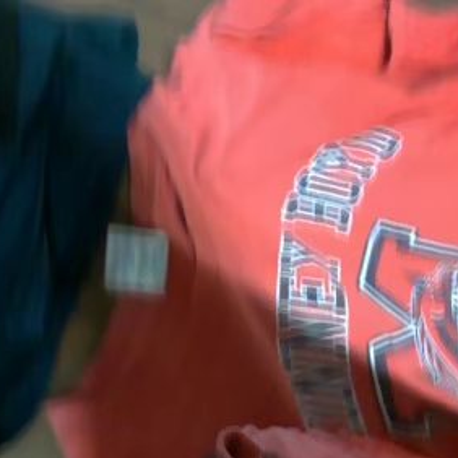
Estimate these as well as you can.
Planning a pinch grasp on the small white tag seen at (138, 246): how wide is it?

approx. 35 millimeters

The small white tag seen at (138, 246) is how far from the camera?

approx. 315 millimeters

